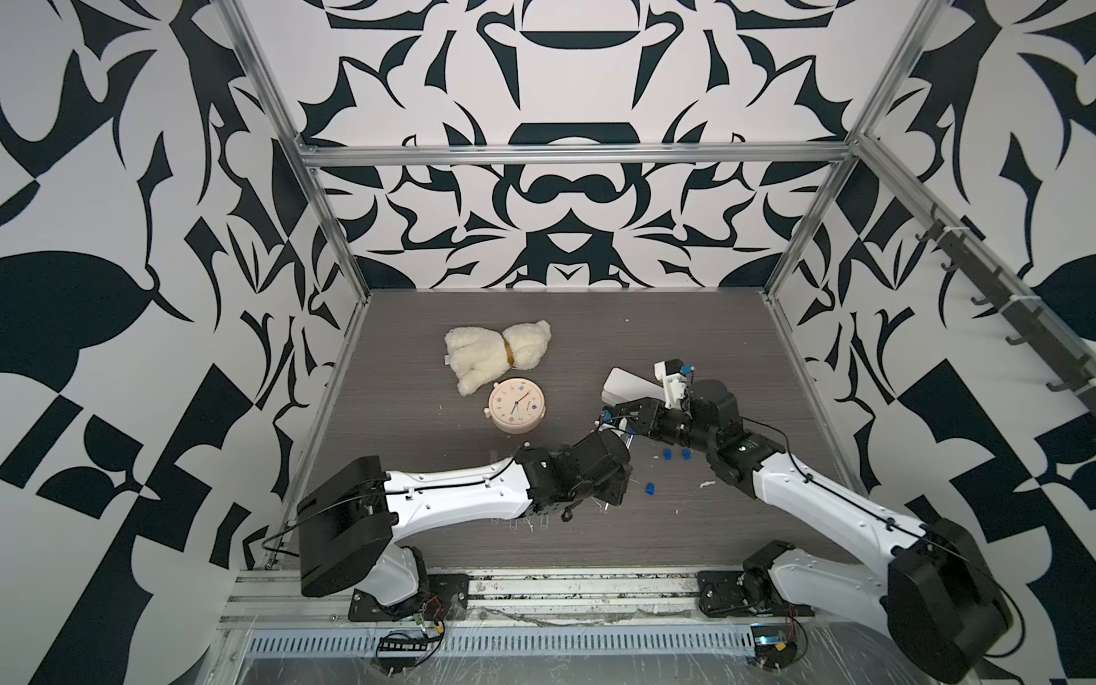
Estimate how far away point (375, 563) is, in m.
0.438
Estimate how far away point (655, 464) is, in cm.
91.9
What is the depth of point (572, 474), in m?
0.595
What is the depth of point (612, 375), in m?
0.991
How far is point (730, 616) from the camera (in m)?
0.733
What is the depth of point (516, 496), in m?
0.528
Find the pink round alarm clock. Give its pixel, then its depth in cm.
(516, 405), 96.9 cm
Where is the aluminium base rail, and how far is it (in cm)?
(644, 601), 75.6 cm
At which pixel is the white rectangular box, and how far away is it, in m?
(620, 386), 0.988 m
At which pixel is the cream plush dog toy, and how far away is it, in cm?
(476, 355), 96.4 cm
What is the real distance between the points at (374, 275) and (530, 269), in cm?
44.2
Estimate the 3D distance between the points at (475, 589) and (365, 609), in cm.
18.6
